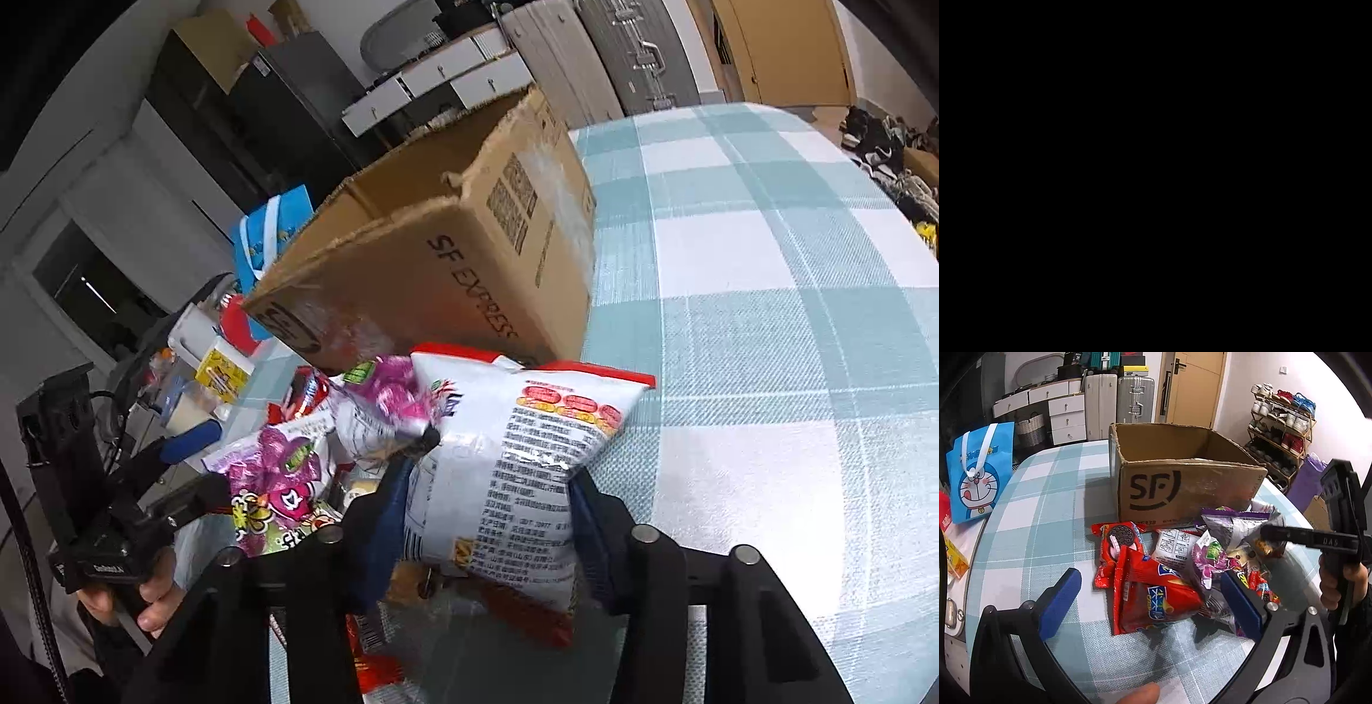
**Less than 10 cm between the lens and the desk located at 1047,504? (Y/N)**
N

**Less than 40 cm between the lens and the red cookie pack located at 1115,547? (Y/N)**
Y

**Less than 7 cm between the lens and the red chip bag located at 1152,596? (Y/N)**
N

**Less than 22 cm between the lens and the cardboard box located at 1183,482? (Y/N)**
Y

**Less than 40 cm between the lens and the spot at pixel 1257,487? (Y/N)**
Y

**Less than 10 cm between the lens and the spot at pixel 1282,593? (Y/N)**
N

